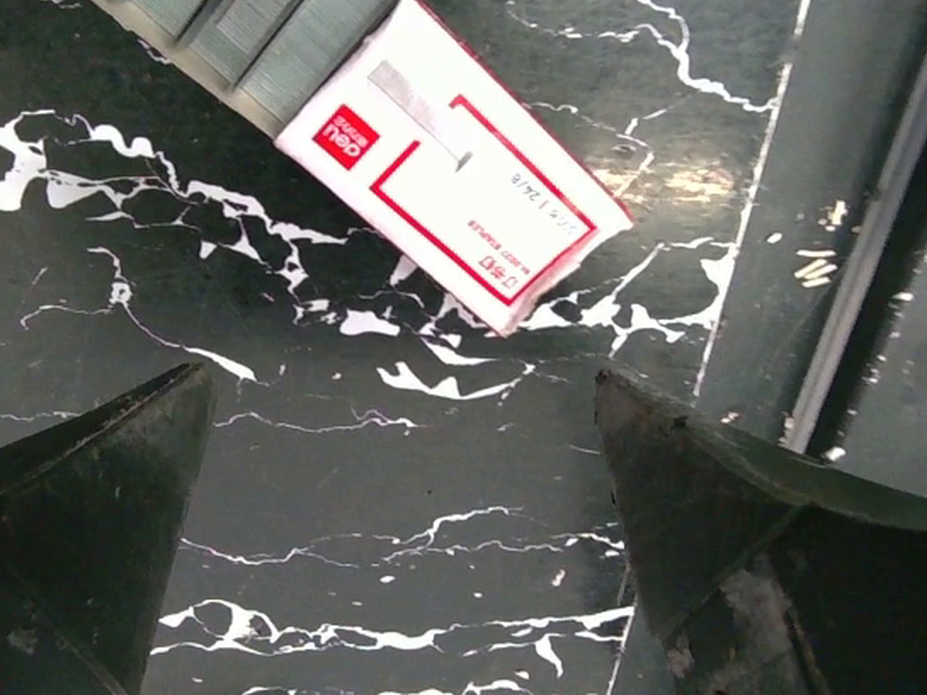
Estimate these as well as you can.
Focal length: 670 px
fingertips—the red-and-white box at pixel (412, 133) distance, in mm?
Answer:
About 54 mm
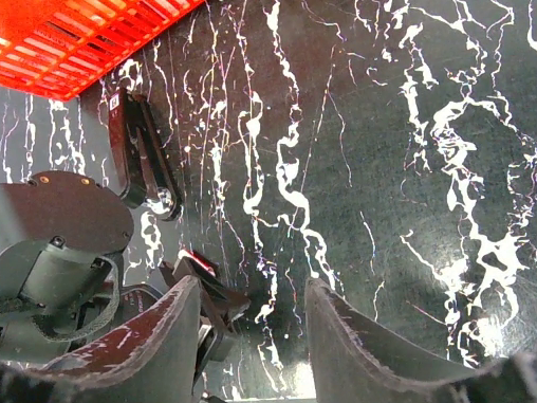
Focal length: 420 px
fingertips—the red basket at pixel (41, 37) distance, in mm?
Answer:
About 401 mm
